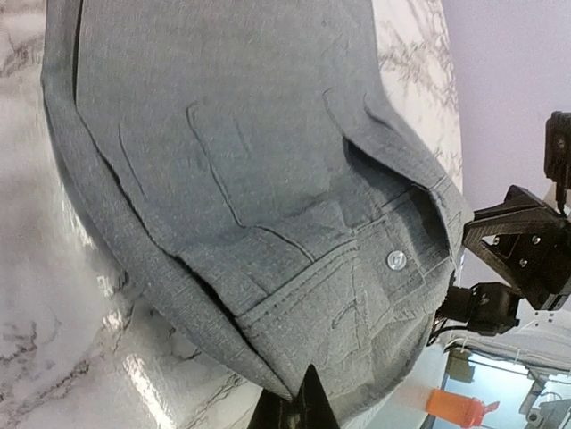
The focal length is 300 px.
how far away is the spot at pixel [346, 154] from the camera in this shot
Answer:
213 millimetres
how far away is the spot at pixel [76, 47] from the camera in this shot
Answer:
87 millimetres
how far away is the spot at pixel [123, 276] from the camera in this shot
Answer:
118 millimetres
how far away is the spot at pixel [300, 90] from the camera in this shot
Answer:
187 millimetres
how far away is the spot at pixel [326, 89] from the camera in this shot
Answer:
206 millimetres
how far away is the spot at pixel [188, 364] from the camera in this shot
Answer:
145 millimetres
